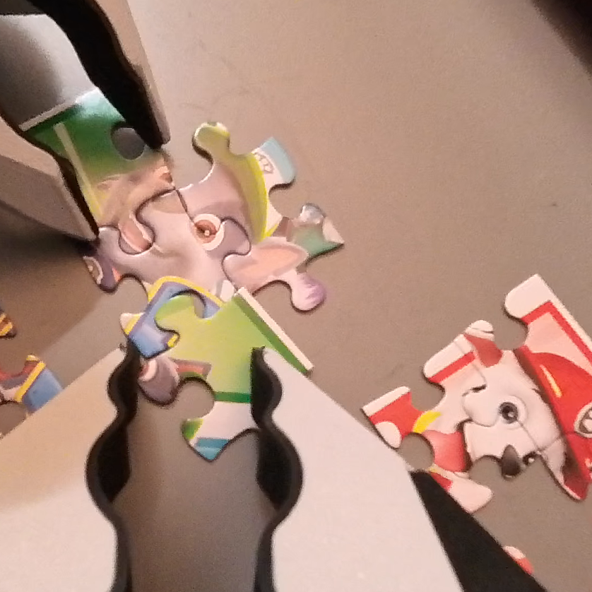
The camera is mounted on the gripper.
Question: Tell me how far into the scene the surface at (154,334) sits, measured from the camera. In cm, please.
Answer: 15.5 cm

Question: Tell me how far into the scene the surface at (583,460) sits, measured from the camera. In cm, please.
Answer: 17.0 cm

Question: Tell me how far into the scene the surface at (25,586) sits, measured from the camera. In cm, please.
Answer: 6.2 cm

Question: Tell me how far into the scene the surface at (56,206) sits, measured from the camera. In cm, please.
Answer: 14.0 cm

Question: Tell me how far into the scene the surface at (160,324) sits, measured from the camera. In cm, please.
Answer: 15.6 cm

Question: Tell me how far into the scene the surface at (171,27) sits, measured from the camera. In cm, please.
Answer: 18.6 cm

